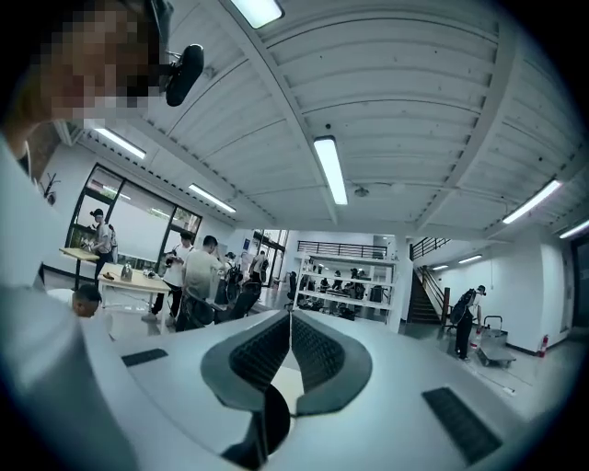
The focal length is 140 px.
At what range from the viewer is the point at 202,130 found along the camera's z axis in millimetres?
1455

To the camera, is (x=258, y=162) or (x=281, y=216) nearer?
(x=258, y=162)

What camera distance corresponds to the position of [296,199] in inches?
117.36

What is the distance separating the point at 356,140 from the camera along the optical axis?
1.360 metres

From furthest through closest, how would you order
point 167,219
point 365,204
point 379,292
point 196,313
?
point 379,292 > point 167,219 > point 365,204 > point 196,313

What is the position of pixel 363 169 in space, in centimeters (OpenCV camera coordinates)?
(106.5, -103.5, 177.3)

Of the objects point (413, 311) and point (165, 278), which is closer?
point (165, 278)

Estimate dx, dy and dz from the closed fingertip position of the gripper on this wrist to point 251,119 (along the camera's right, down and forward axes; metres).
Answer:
(-0.454, -1.490, 1.205)

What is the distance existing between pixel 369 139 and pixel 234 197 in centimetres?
280.6

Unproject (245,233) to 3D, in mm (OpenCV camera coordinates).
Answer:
(-1995, -328, 5957)

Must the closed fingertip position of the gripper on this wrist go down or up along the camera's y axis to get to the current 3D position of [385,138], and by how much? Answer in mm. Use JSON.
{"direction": "up", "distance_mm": 1230}

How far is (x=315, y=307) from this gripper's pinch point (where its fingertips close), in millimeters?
3133

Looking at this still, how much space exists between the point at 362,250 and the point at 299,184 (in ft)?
20.716

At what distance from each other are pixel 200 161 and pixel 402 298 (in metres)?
4.692

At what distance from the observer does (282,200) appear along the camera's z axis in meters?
3.123

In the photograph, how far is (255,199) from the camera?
3302 millimetres

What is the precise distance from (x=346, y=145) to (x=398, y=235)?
2495 mm

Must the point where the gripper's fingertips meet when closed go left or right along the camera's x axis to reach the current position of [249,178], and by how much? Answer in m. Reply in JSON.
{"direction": "left", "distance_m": 0.778}

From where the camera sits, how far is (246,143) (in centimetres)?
169.1

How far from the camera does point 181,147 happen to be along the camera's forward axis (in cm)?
175.6

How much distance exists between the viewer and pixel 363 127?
117.5 cm

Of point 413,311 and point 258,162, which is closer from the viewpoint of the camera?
point 258,162

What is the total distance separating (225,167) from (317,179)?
1.691 m

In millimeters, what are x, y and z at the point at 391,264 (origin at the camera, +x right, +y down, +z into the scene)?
(2099, 496, 2526)

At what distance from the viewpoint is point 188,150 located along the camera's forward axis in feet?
6.013

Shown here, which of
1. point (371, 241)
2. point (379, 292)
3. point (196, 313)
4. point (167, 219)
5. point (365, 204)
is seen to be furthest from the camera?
point (371, 241)

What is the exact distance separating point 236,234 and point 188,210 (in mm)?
2078
